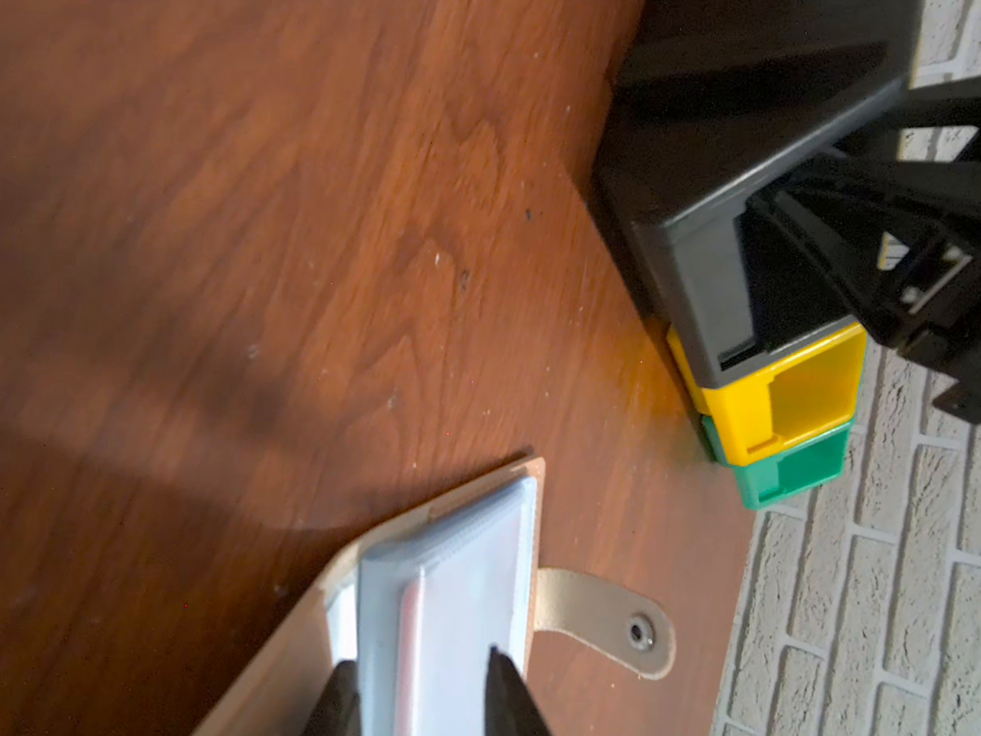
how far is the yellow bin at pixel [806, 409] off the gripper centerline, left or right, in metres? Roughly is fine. That's 0.22 metres right.
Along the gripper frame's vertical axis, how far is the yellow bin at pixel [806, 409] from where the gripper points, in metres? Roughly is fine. Shift 0.08 metres down.
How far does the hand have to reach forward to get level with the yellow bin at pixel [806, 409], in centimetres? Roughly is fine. 21 centimetres forward.
